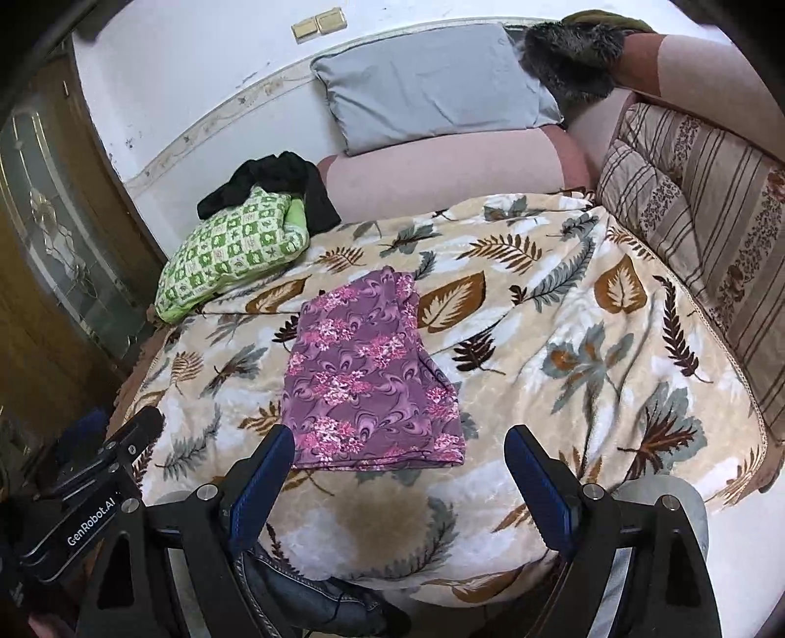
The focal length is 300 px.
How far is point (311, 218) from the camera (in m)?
0.741
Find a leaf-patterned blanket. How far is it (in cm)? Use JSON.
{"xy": [554, 322], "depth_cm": 40.4}
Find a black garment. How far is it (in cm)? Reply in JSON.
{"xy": [284, 173], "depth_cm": 70.1}
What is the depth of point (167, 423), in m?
0.475
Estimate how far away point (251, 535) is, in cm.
7.0
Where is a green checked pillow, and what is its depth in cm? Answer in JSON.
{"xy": [263, 233], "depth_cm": 65.1}
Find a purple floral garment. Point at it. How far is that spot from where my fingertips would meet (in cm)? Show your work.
Where the fingertips would meet: pixel (397, 432), depth ≈ 12.9 cm
Purple floral garment: pixel (366, 397), depth ≈ 35.4 cm
Ahead = object depth − fingertip depth = 35.4 − 12.9 = 22.5 cm
Right of the fingertips ≈ -3.4 cm
Down from the fingertips ≈ 2.2 cm
Distance = √(ahead² + right² + down²) = √(22.5² + (-3.4)² + 2.2²) = 22.9 cm
